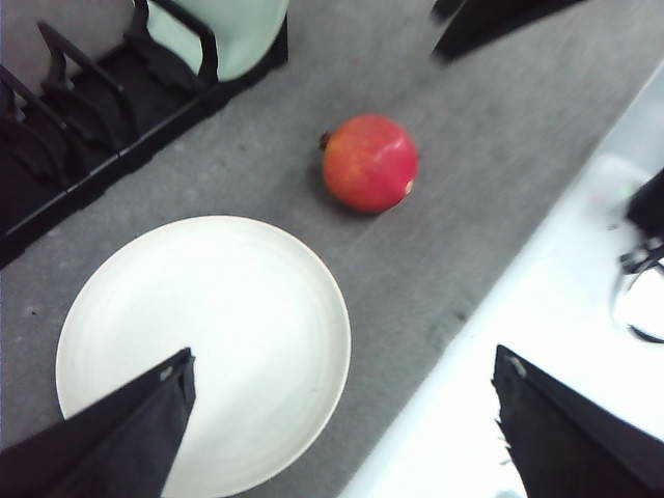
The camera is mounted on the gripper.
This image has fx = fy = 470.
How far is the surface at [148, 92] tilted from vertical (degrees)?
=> 87
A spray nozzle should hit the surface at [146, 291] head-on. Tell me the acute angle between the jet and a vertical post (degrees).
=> 19
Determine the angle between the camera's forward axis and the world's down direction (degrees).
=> 26
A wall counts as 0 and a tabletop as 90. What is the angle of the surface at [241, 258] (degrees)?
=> 68
